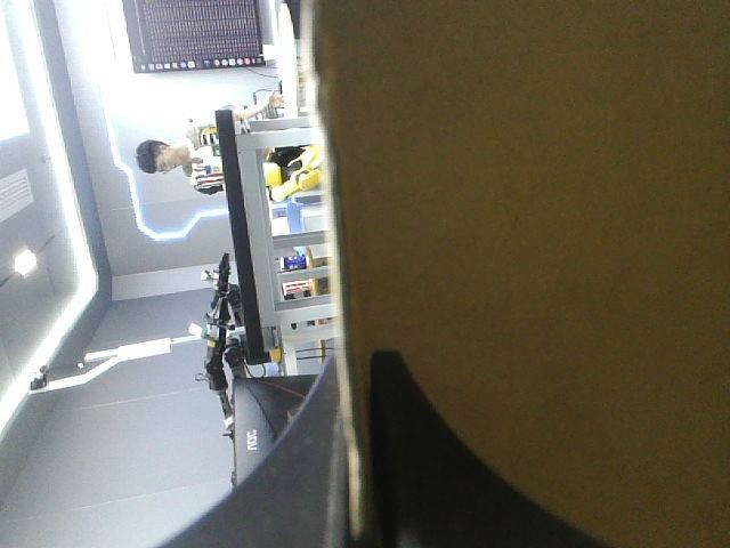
In camera coordinates, the point at x=18, y=488 has a depth of 4.25 m.
The picture puts the point at x=149, y=470 at a depth of 4.30 m.
The point at x=152, y=459 is at a depth of 4.41 m.
The z-distance from the camera to the point at x=245, y=93 is 6.33 m.
From the lens, the point at x=119, y=94 is about 6.12 m away.
Of the point at x=73, y=420 and the point at x=86, y=516, the shallower in depth is the point at x=86, y=516.
